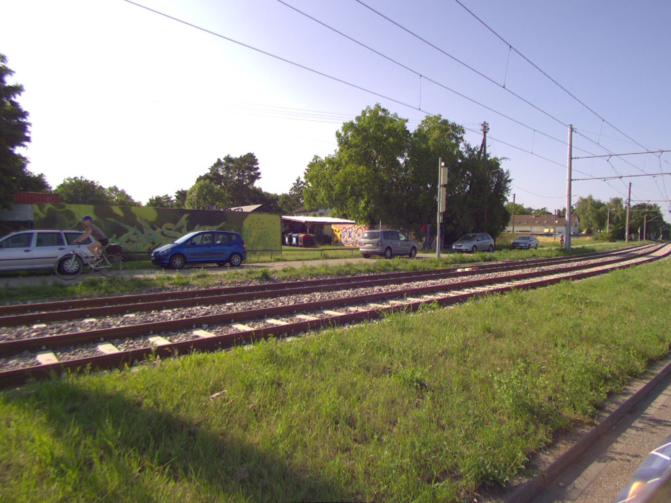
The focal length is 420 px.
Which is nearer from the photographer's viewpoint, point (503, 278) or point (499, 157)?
point (503, 278)

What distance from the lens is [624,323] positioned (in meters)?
6.44

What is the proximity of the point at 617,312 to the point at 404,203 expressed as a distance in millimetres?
31604

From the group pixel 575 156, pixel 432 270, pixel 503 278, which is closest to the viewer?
pixel 503 278

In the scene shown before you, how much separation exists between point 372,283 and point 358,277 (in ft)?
5.96

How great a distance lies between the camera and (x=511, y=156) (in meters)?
41.6

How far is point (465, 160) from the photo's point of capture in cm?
3836

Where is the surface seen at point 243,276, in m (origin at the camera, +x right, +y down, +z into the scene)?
(-2.65, 0.69, 11.95)

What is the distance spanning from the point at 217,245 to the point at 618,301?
543 inches

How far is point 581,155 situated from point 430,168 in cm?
1179

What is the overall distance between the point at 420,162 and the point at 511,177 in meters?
8.90

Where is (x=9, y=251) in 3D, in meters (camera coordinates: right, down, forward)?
(-9.99, 0.00, 12.61)

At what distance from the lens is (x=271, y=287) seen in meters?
11.2

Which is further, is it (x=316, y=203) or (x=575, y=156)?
(x=316, y=203)

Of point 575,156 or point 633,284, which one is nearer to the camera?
point 633,284

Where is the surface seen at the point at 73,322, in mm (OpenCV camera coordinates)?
(-3961, 1040, 6265)

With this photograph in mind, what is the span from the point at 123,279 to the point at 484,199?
34697mm

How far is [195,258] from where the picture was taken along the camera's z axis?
16.5m

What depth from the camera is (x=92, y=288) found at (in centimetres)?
942

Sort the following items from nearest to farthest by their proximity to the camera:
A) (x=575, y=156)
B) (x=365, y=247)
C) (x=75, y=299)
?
(x=75, y=299), (x=365, y=247), (x=575, y=156)

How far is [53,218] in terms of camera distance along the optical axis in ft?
70.5

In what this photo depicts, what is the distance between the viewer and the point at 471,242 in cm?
3267

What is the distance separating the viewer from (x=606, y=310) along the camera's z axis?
7139 mm
